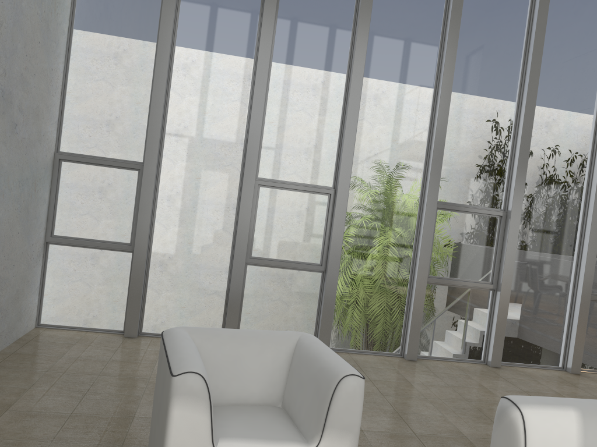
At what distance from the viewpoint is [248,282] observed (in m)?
5.03

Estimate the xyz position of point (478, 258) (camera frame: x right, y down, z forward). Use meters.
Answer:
(1.87, 0.37, 5.37)

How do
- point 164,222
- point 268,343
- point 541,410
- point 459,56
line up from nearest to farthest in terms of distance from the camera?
point 541,410, point 268,343, point 164,222, point 459,56

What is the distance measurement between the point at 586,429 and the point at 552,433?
0.15 m

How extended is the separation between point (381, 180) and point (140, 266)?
2474mm

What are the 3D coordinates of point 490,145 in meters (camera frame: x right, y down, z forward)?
(1.98, -0.80, 5.34)

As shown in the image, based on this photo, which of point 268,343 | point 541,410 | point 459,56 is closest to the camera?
point 541,410

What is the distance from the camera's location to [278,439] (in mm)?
2194

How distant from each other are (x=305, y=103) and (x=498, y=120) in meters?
2.02

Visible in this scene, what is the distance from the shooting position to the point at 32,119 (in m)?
4.08

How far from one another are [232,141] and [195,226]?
89 cm

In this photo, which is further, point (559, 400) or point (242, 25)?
point (242, 25)

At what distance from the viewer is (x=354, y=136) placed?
16.4ft

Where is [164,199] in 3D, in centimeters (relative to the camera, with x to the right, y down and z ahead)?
(-127, -23, 488)

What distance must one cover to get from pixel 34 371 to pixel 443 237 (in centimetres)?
385

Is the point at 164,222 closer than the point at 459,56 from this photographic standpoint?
Yes

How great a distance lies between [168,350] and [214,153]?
9.75 feet

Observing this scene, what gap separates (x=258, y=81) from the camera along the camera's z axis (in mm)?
4852

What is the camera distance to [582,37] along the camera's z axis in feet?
17.8

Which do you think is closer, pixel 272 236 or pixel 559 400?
pixel 559 400

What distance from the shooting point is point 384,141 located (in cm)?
517

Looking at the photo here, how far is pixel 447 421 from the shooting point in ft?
12.0

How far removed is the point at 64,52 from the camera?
4.63 meters
